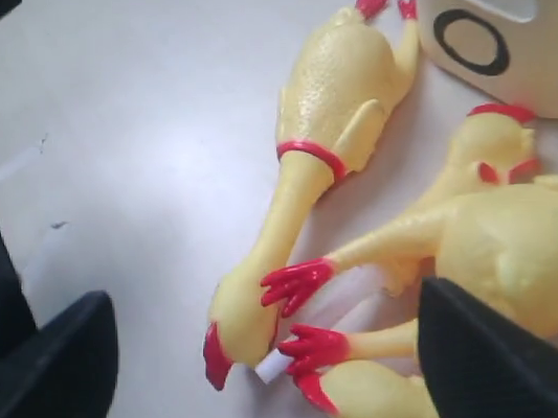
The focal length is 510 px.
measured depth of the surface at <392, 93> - 37 centimeters
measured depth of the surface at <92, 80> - 52 centimeters
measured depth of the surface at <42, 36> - 58 centimeters
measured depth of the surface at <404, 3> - 45 centimeters
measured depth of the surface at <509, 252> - 24 centimeters
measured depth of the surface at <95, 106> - 50 centimeters
